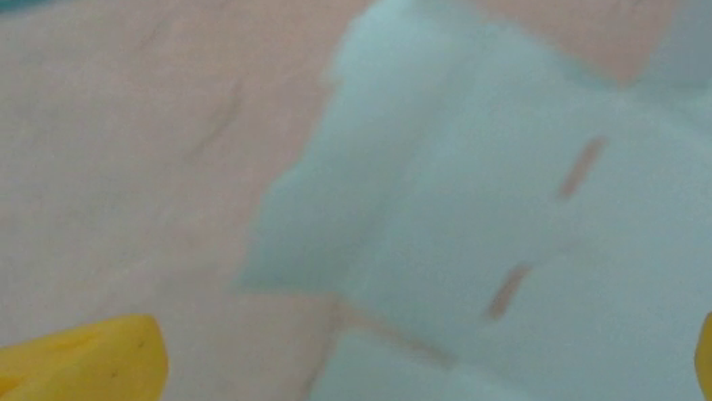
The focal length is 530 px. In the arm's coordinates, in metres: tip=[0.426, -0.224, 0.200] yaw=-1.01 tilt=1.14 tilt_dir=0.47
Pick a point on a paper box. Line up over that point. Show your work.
Paper box: at (623, 221)
Spot straight below the gripper: below the image
Offset right in the image ≈ 0.068 m
Offset up in the image ≈ 0.052 m
Image right, in the arm's axes = (cos(yaw), sin(yaw)) = (cos(-1.01), sin(-1.01)) = (0.532, -0.847)
Image up, in the arm's axes = (-sin(yaw), cos(yaw)) = (0.847, 0.532)
Move = offset right × image right + offset up × image up = 0.068 × (0.532, -0.847) + 0.052 × (0.847, 0.532) = (0.080, -0.030) m
Goal = tip + move = (0.426, -0.224) + (0.080, -0.030) = (0.506, -0.254) m
Length of the move = √(0.080² + (-0.030)²) = 0.085 m
Lined up already (within 0.02 m)? 0.085 ≥ 0.02, so no
